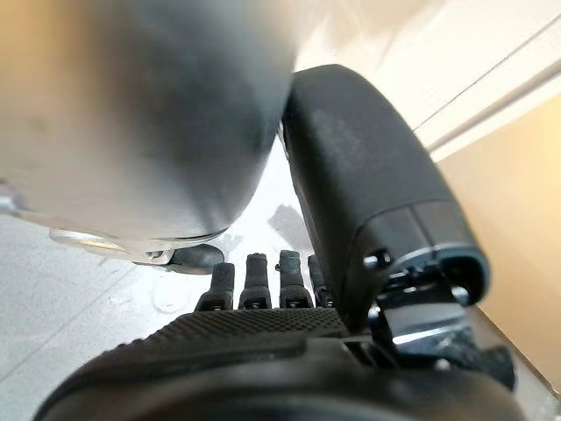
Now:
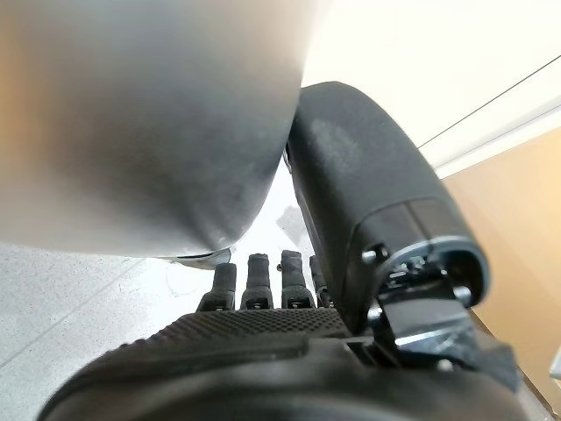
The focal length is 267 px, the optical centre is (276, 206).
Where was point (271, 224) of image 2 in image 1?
[263, 225]
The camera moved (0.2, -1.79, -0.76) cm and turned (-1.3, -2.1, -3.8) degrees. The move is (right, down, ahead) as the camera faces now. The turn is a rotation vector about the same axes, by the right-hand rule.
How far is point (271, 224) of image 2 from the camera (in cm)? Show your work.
Match in image 1: (263, 225)
Lens distortion: small
With the camera's turn undone = (263, 225) rotated by (1.3, 2.1, 3.8) degrees = (272, 218)
Disparity in y = 218 - 224 = -6 px, too small to triangulate
Depth ≈ 73.9 cm
